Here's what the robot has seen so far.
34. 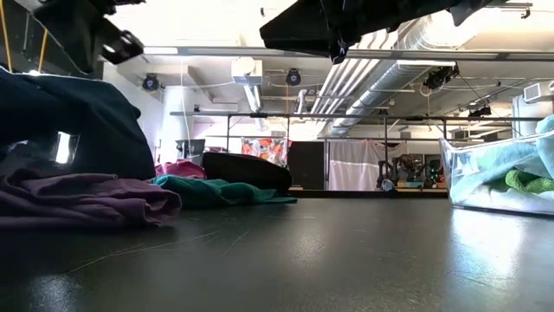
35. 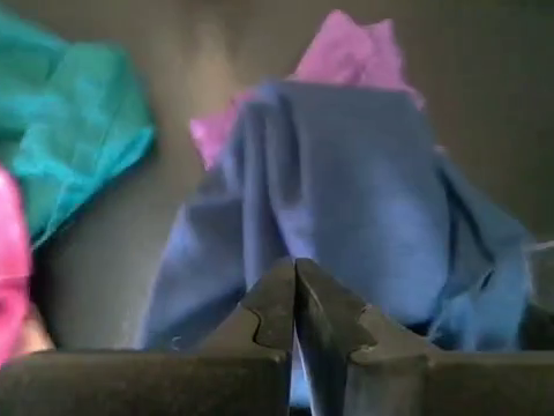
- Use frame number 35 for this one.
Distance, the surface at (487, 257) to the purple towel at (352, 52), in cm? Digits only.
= 16.3
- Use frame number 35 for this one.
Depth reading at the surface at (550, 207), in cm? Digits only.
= 30.9
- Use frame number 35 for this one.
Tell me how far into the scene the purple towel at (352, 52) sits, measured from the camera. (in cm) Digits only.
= 25.8
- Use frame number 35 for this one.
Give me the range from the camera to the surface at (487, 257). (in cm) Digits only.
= 16.6
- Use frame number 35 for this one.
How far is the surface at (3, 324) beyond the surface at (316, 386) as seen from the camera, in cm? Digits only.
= 12.8
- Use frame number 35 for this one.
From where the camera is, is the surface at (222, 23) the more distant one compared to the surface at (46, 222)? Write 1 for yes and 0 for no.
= 1
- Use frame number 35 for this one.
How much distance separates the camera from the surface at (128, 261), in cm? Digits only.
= 25.5
